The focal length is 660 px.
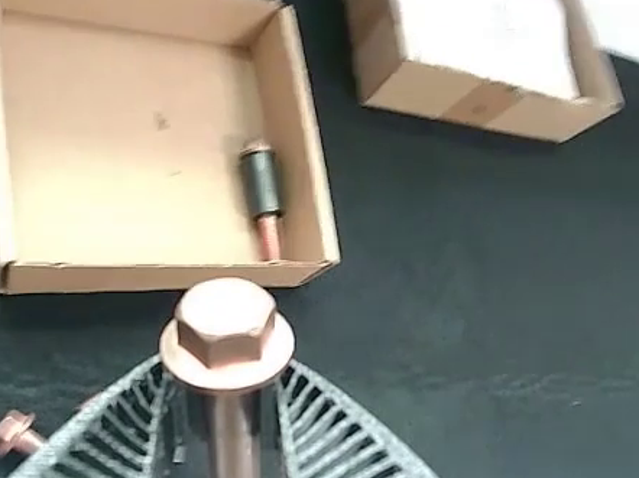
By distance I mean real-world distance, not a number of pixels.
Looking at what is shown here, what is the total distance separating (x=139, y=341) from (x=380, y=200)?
178mm

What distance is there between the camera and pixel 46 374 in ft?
0.890

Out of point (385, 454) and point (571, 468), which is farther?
point (571, 468)

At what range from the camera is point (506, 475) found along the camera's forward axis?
38.2cm

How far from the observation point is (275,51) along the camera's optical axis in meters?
0.351

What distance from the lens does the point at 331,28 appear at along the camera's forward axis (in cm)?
42.6

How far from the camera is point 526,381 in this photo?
1.359 ft

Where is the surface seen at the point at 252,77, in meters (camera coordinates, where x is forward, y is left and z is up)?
(0.368, 0.037, 0.090)

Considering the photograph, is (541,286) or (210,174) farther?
(541,286)

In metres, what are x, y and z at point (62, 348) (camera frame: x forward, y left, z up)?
(0.277, 0.111, -0.047)

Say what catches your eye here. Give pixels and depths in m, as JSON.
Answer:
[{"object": "copper bolt", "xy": [227, 441], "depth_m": 0.118}, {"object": "cardboard box", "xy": [146, 277], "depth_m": 0.281}]

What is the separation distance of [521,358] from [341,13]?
0.249 meters

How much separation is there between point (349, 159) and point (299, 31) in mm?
86

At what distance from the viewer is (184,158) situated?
332mm

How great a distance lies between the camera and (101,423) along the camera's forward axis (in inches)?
3.89

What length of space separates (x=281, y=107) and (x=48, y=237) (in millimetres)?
136

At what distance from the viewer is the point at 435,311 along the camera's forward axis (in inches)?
15.63

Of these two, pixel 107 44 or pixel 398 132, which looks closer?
pixel 107 44
